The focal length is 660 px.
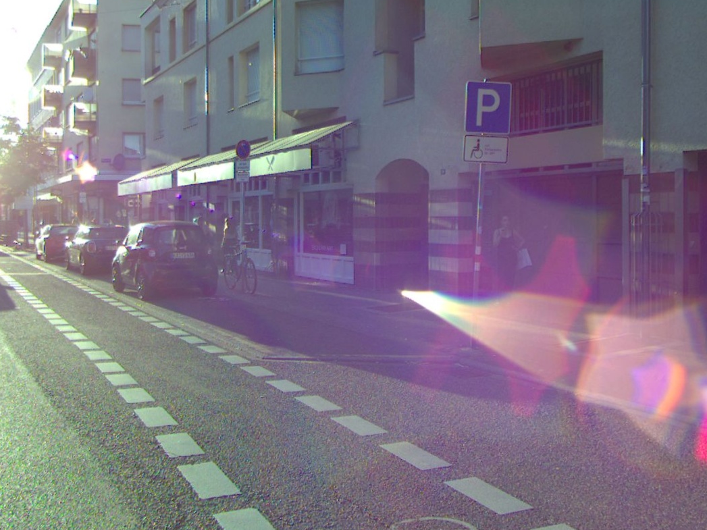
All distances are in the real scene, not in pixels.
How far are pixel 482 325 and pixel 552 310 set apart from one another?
1.71m

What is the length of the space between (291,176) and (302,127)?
1.54 meters

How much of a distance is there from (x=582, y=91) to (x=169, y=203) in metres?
17.8

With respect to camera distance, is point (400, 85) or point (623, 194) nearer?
point (623, 194)

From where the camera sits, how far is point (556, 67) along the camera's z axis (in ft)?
39.4

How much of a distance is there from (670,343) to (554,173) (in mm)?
4474

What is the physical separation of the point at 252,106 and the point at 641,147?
12144 millimetres

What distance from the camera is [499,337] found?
8.79 metres

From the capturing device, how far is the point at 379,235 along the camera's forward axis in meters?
14.6

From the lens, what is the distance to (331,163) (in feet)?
49.8

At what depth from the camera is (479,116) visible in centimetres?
825

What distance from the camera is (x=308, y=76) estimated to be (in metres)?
15.5

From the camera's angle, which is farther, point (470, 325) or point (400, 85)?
point (400, 85)

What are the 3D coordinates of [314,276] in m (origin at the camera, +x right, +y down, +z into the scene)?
(-0.99, 0.27, 16.29)

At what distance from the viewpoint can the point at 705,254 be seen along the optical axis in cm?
951

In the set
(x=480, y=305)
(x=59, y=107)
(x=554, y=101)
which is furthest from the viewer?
(x=59, y=107)

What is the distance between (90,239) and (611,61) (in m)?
14.3

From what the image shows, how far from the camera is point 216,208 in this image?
71.3 ft

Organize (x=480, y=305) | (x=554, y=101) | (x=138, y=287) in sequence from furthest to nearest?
(x=554, y=101) > (x=138, y=287) > (x=480, y=305)

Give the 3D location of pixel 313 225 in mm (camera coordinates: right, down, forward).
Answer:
(-1255, -1153, 20266)

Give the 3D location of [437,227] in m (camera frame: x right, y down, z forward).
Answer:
(1.51, -0.69, 12.79)

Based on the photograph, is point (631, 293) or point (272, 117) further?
point (272, 117)

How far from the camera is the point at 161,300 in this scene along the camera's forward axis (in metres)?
12.2
